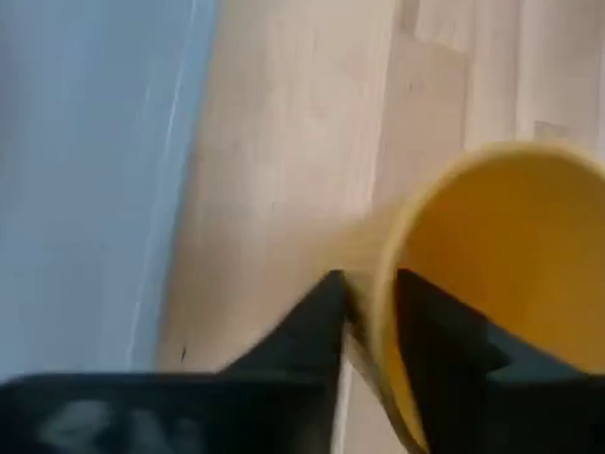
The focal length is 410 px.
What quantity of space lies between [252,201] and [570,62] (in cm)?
21.3

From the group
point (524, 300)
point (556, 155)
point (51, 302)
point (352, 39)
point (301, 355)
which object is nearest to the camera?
point (301, 355)

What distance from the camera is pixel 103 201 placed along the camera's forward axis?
0.16 meters

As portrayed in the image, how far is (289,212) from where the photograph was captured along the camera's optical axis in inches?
7.18

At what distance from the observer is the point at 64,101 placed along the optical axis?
0.537 feet

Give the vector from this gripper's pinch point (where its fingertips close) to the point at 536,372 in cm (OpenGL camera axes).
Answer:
(1.8, -0.3, 5.0)

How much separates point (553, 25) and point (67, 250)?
286 millimetres

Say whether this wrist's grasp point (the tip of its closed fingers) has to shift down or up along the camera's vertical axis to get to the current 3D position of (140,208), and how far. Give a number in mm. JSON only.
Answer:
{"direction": "up", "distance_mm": 26}

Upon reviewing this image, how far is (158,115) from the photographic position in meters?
0.17

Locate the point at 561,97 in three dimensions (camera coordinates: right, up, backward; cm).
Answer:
(15.4, 7.7, -23.3)

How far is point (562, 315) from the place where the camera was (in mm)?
118

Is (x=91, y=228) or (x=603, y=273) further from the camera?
(x=91, y=228)

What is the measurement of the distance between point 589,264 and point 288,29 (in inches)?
6.22

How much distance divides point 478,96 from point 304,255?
0.430 ft

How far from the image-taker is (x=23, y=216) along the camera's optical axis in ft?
0.51

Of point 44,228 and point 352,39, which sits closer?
point 44,228

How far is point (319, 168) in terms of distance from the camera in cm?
18.8

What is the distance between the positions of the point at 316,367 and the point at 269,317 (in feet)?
0.38

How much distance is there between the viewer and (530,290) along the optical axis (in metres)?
0.13

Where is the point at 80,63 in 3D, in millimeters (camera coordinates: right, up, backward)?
(-88, 65, -167)

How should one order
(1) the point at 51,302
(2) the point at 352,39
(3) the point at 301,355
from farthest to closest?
(2) the point at 352,39 > (1) the point at 51,302 > (3) the point at 301,355

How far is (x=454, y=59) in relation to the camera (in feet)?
0.71

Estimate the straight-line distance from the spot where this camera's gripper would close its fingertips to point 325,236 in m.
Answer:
0.08

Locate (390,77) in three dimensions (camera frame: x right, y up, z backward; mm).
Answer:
(44, 75, -204)

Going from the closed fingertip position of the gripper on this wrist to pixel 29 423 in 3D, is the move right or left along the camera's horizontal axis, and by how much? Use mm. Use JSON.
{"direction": "left", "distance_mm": 40}

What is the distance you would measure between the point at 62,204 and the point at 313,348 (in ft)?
0.44
